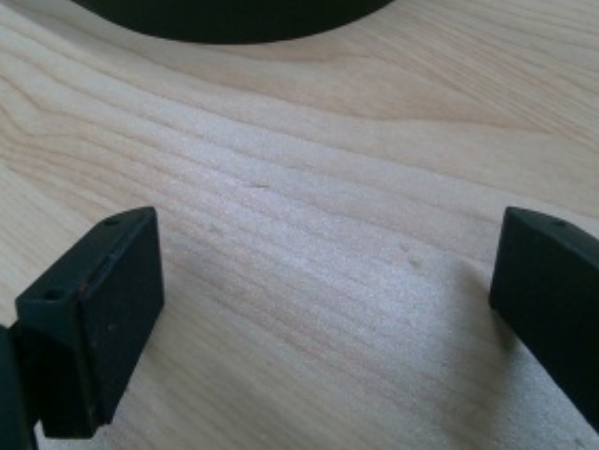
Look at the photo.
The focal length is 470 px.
<question>Length of the straight line joining the surface at (137, 30) and the surface at (418, 248)?
[1] 0.058m [2] 0.194m [3] 0.106m [4] 0.032m</question>
<answer>[3] 0.106m</answer>
<question>Less than 0.06m between the lens and the surface at (418, 248)?
[1] No [2] Yes</question>
<answer>[1] No</answer>
<question>Compared to the surface at (504, 239), how much farther from the lens is the surface at (450, 222)?
[1] 0.076m [2] 0.027m [3] 0.045m [4] 0.016m</question>
<answer>[2] 0.027m</answer>
<question>Compute the depth of the surface at (280, 348) in camera coordinates.
[1] 0.159m [2] 0.099m</question>
<answer>[2] 0.099m</answer>
<question>How far from the camera would you say the surface at (137, 30) is?
[1] 0.041m [2] 0.022m [3] 0.076m [4] 0.140m</question>
<answer>[4] 0.140m</answer>
<question>If I drew a straight line from the surface at (369, 391) to the surface at (450, 222), how long would it be?
[1] 0.045m [2] 0.073m</question>
<answer>[1] 0.045m</answer>
<question>So how far away from us is the surface at (369, 391) in this picture?
[1] 0.055m [2] 0.095m</question>
<answer>[2] 0.095m</answer>
